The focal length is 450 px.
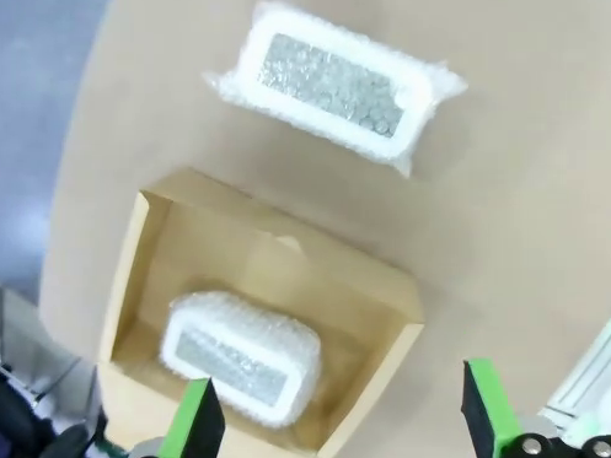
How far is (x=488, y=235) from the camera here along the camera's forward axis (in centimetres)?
38.7

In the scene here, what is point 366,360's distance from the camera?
433mm

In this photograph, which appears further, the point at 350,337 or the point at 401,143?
the point at 350,337

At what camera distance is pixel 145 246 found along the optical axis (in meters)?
0.375

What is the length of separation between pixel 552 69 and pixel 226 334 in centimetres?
37.4

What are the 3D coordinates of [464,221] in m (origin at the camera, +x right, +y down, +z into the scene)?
(0.143, -0.008, 0.387)

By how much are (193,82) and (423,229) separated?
0.246 metres

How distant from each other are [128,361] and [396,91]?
1.121 ft

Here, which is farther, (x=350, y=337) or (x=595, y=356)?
(x=595, y=356)

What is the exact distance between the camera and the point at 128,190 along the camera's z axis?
42.3cm

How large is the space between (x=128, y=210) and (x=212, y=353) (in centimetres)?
16.6

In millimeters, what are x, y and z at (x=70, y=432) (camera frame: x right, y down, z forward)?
(-999, 831, 1555)

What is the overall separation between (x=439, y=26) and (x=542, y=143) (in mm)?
137

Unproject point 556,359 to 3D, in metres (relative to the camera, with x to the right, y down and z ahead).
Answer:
(0.270, 0.139, 0.416)

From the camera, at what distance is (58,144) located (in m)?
1.409

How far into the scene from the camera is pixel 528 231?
38.0cm

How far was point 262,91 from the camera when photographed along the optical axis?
1.048ft

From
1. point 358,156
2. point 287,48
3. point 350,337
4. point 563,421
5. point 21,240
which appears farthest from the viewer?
point 21,240

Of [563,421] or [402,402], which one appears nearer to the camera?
[402,402]

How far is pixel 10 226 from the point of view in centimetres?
155.1

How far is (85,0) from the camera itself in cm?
125.6

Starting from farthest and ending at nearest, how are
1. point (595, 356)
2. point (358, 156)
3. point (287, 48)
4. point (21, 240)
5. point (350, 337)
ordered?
point (21, 240) > point (595, 356) > point (350, 337) > point (358, 156) > point (287, 48)

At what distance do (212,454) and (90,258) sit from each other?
1.278ft
